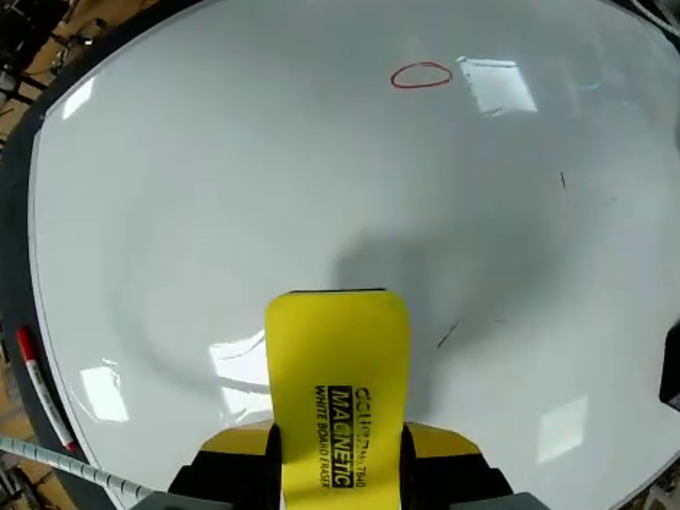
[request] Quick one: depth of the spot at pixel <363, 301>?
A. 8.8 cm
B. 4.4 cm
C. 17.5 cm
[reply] A
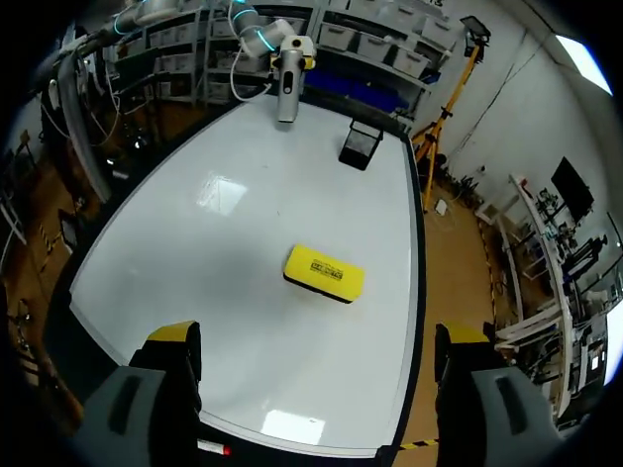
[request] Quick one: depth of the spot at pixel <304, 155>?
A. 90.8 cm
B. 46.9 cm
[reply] B
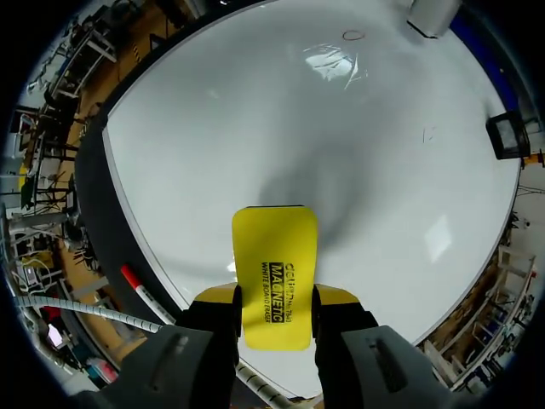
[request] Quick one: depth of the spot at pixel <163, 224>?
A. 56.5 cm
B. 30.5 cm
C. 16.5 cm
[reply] C
